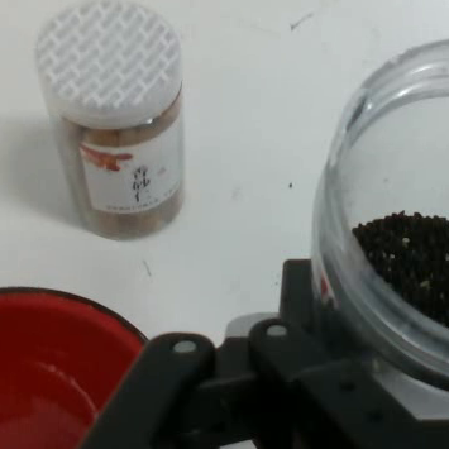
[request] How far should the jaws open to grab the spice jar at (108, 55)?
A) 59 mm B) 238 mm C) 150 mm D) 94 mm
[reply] A) 59 mm
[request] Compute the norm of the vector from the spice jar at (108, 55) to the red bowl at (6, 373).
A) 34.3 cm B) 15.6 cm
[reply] B) 15.6 cm
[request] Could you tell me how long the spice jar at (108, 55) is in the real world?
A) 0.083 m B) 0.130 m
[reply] B) 0.130 m
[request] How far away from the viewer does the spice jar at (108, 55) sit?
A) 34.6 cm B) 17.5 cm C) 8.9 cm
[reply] A) 34.6 cm
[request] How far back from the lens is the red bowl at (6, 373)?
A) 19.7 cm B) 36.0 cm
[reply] B) 36.0 cm
